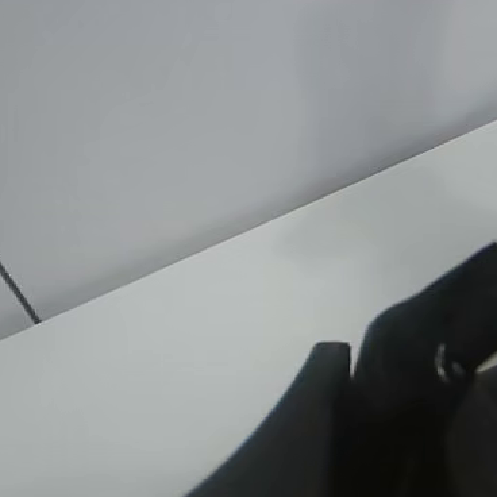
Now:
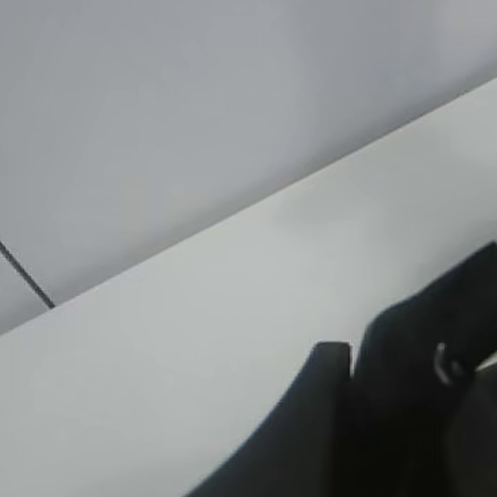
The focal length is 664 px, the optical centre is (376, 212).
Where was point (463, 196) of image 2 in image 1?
[461, 235]
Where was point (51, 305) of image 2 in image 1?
[38, 321]
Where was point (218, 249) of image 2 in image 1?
[214, 272]
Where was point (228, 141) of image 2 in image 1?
[232, 165]
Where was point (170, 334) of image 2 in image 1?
[166, 355]
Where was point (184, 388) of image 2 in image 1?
[181, 410]
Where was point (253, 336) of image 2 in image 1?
[252, 362]
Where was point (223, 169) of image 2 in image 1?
[224, 193]
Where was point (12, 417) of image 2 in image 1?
out of view
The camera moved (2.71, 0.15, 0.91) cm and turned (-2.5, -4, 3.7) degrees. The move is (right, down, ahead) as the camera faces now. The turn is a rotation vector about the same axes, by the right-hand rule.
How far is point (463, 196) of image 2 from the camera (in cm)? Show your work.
Same point in image 1: (461, 235)
Lens distortion: small
Corrected for the turn = (461, 235) rotated by (2.5, 4, -3.7) degrees = (509, 199)
Shift in x = 509 − 463 = 46 px
Pixels from centre = 509 − 376 = 133 px
Depth = (focal length × move right − pixels from centre × move ahead) ÷ shift = (664 × 2.71 − 133 × 0.91) ÷ 46 = (1799.44 − 121.03) ÷ 46 = 1678.41 ÷ 46 = 36.5 cm
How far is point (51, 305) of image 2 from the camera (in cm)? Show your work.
Same point in image 1: (38, 321)
Lens distortion: small
Corrected for the turn = (38, 321) rotated by (2.5, 4, -3.7) degrees = (103, 308)
Shift in x = 103 − 51 = 52 px
Pixels from centre = 103 − 376 = -273 px
Depth = (focal length × move right − pixels from centre × move ahead) ÷ shift = (664 × 2.71 − (-273) × 0.91) ÷ 52 = (1799.44 − (-248.43)) ÷ 52 = 2047.87 ÷ 52 = 39.4 cm
